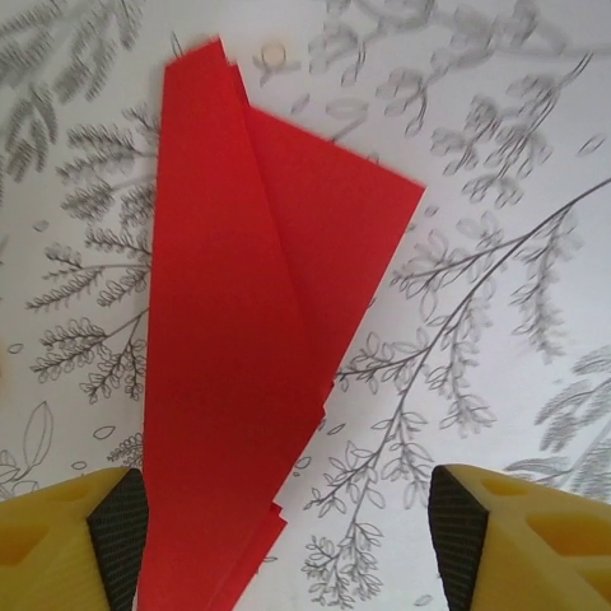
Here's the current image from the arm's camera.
To bring the fingertips to the red paper @ (x=280, y=225), the gripper must move 0.1 in to the left, 1.2 in up and 2.7 in forward.
